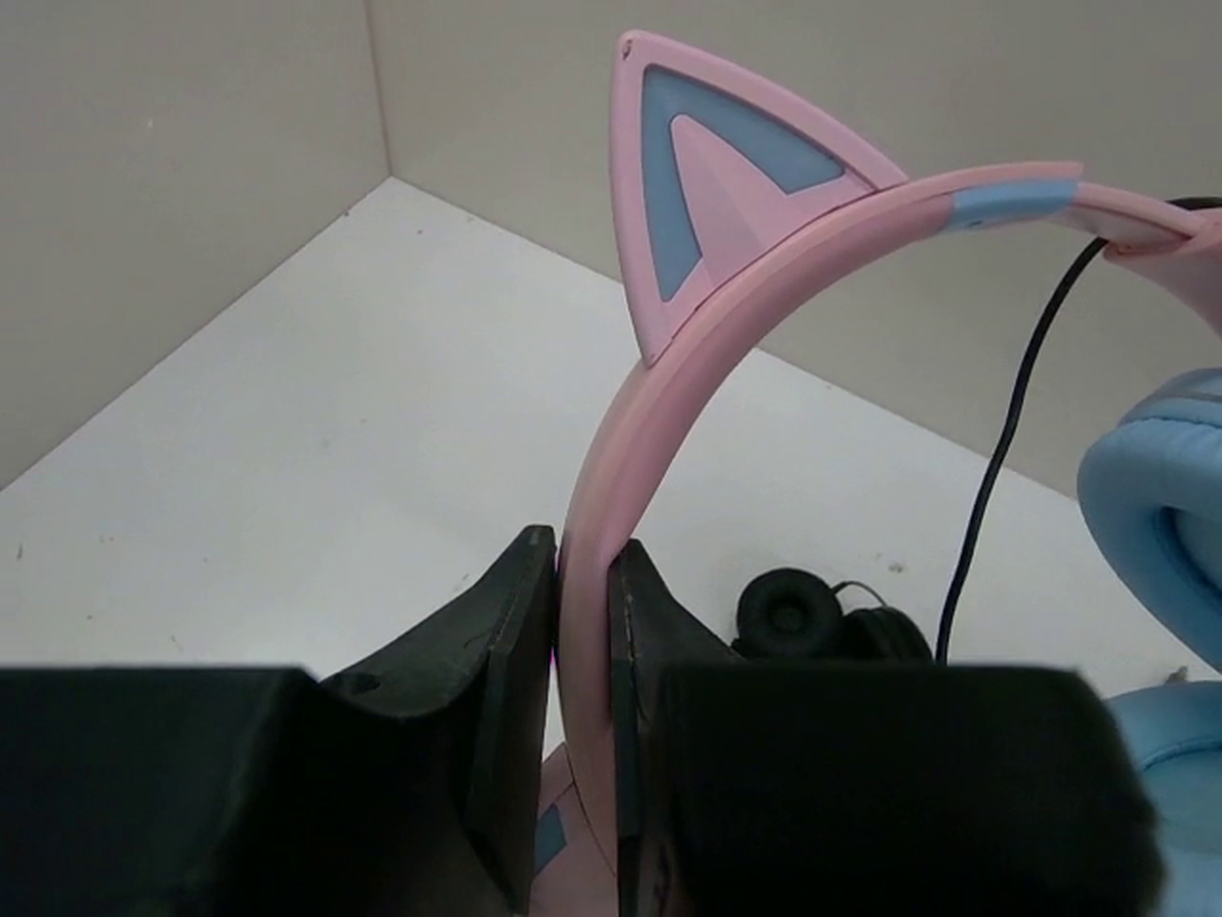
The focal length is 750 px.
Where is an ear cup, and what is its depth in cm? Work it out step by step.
Position in the image: (787, 606)
Edges: (737, 613), (841, 613)
Size in pixels = 841 - 737 = 104 px
Actual size: about 6.5 cm
Depth = focal length * actual size / size in pixels = 750 * 6.5 / 104 = 46.9 cm
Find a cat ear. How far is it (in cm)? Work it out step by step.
Position in the image: (728, 163)
Edges: (619, 51), (764, 252)
Size in pixels = sqrt((764 - 619)^2 + (252 - 51)^2) = 248 px
Actual size: about 4.3 cm
Depth = focal length * actual size / size in pixels = 750 * 4.3 / 248 = 13.0 cm
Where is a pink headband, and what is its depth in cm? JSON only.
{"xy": [774, 247], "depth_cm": 13.1}
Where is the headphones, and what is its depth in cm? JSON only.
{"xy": [749, 199], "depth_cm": 13.1}
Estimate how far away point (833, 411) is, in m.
0.64
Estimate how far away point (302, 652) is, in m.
0.47
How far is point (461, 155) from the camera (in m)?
0.67
